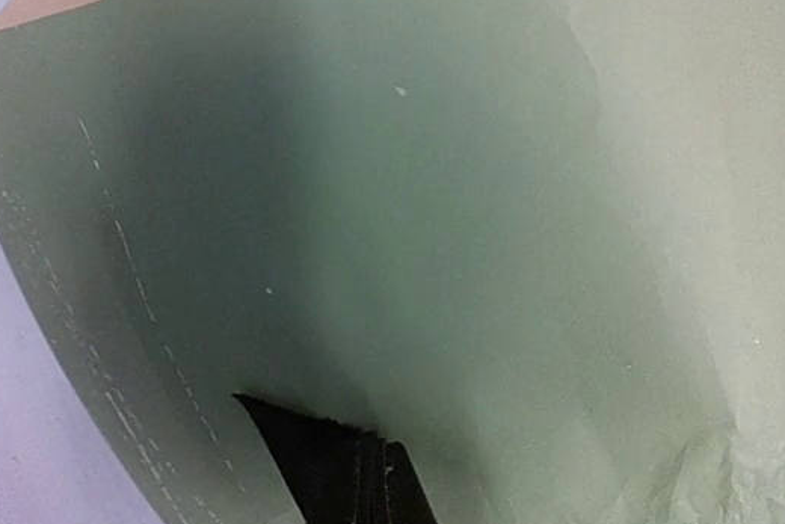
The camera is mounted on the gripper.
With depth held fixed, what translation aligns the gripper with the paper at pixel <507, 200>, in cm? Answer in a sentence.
The move is 2.4 cm to the right and 4.7 cm up.
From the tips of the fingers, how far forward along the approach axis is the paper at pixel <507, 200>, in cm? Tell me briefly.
Around 2.1 cm forward.
